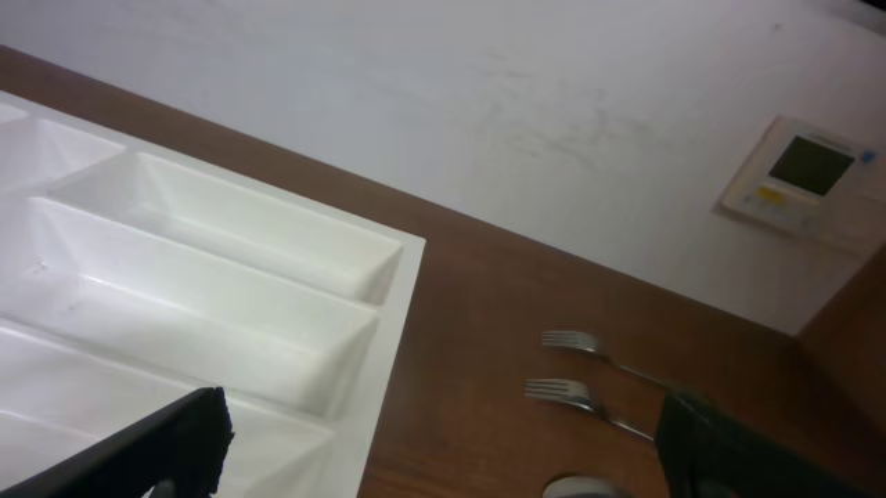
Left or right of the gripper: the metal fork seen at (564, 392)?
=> Looks like right.
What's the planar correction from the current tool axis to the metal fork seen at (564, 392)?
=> Shift 104 millimetres right and 196 millimetres down.
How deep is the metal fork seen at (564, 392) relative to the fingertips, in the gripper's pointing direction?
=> Around 221 millimetres forward.
